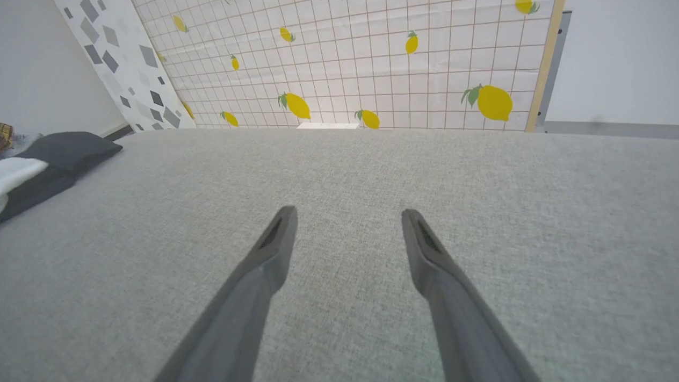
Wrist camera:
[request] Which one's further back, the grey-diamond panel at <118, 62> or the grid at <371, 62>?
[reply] The grey-diamond panel.
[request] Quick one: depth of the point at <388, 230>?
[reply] ~0.162 m.
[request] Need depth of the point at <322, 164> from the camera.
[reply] ~0.246 m.
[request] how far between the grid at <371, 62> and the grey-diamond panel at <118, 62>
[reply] ~1.144 m.
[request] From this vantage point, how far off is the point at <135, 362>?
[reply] ~0.122 m.
